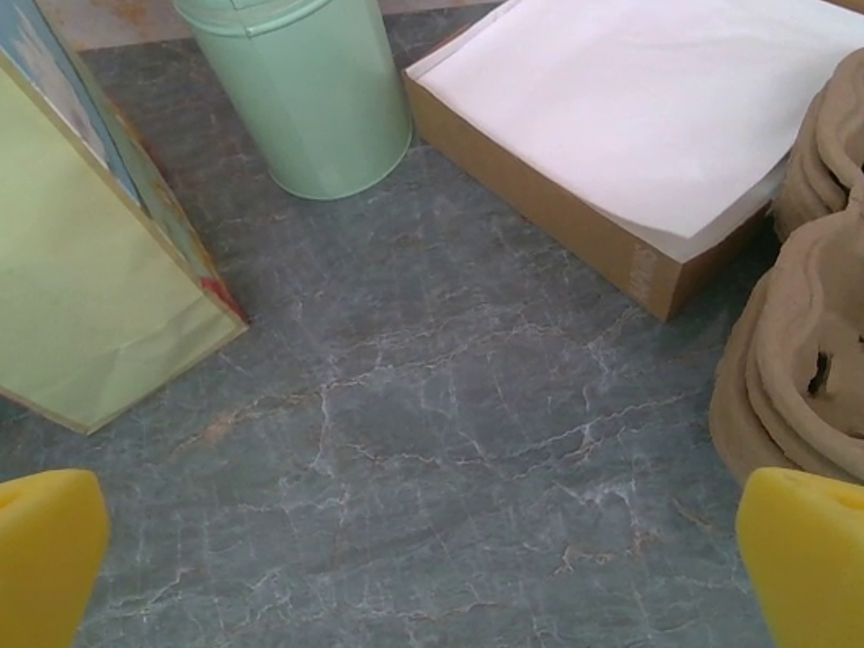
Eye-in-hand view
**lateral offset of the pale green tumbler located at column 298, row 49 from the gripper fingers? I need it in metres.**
0.061 metres left.

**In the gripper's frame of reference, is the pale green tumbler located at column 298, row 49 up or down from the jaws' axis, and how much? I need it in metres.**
0.026 metres up.

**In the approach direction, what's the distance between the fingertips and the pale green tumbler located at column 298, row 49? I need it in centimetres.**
26.8 centimetres.

